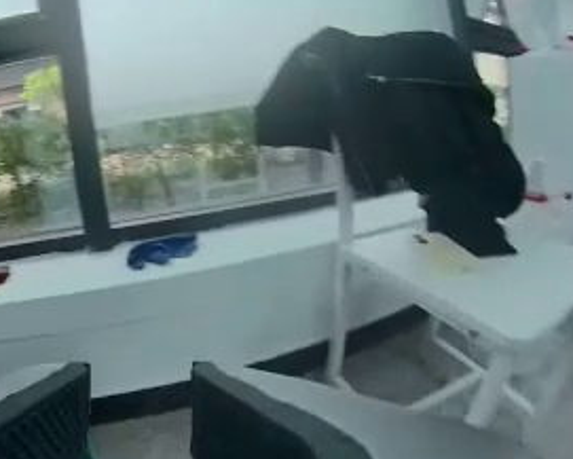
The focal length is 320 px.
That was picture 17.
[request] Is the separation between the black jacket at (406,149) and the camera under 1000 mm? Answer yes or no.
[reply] yes
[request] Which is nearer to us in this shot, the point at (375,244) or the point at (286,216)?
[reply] the point at (375,244)
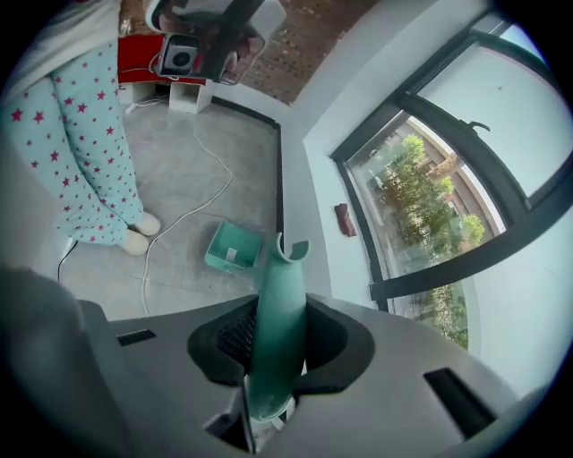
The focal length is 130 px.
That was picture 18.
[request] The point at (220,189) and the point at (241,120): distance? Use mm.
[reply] 1142 mm
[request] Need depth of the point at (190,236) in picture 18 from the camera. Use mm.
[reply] 613 mm
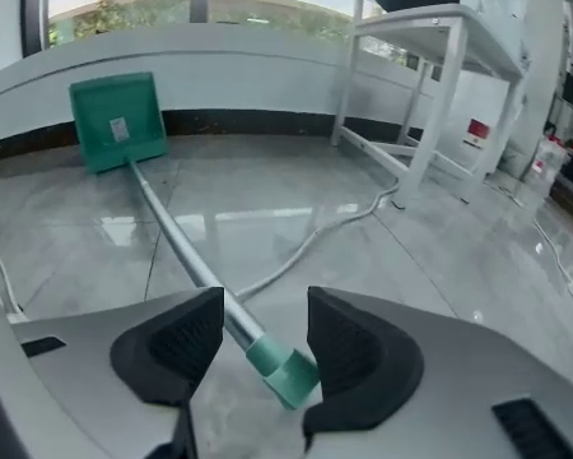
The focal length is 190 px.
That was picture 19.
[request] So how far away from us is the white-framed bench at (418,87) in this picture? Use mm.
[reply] 604 mm
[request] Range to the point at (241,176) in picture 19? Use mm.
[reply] 439 mm
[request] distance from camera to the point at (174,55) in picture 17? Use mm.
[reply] 886 mm
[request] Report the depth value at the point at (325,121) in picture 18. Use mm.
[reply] 738 mm
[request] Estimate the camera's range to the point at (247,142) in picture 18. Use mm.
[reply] 1199 mm
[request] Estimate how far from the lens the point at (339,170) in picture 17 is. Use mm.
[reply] 711 mm
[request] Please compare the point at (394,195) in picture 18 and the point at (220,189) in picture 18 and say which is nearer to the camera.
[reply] the point at (394,195) in picture 18
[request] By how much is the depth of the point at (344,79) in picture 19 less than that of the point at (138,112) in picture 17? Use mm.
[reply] 326 mm
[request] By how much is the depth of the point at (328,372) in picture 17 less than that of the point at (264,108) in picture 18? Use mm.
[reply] 574 mm
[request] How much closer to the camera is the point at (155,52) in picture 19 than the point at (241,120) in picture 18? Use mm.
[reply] 975 mm
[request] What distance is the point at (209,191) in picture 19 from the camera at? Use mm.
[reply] 374 mm
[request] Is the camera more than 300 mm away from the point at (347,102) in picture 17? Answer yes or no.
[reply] yes
